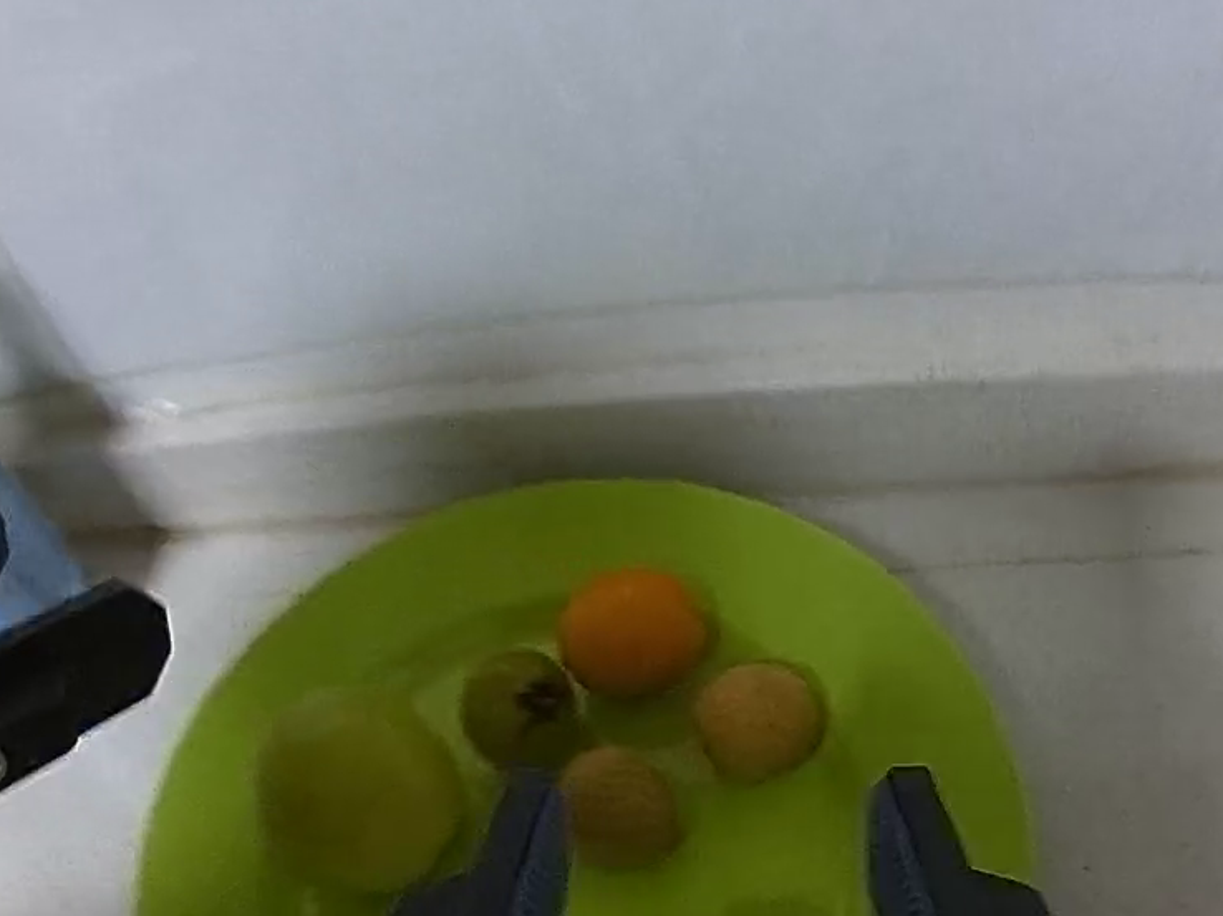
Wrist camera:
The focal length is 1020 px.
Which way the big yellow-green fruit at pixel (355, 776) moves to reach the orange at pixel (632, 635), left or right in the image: right.
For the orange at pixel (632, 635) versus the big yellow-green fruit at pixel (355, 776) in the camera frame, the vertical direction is up.
